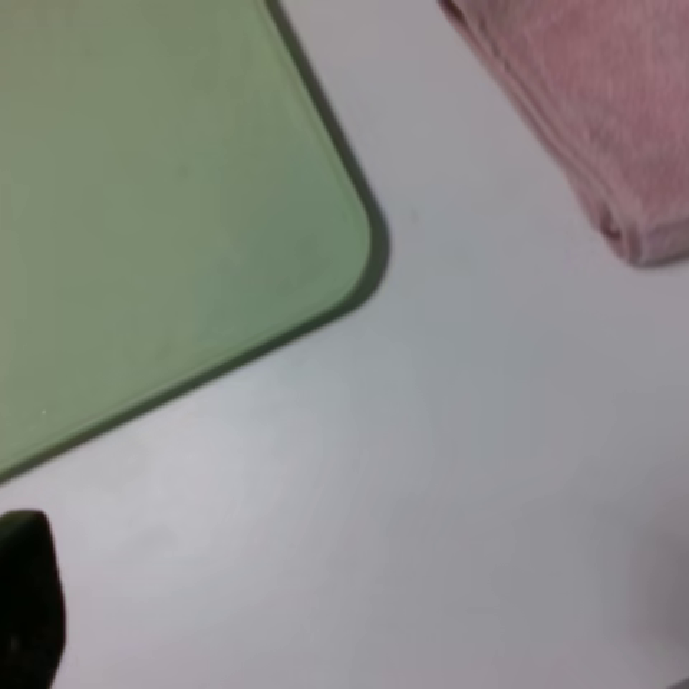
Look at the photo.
Is the light green tray located at [144, 208] right or left of the gripper's fingertips from this viewpoint?
Answer: Left
Would the gripper be moving toward the plush towel located at [686, 114] if it traveled left? (Y/N)
Answer: N
gripper goes 600 millimeters forward, fingertips short of the light green tray located at [144, 208]? (Y/N)
Answer: N
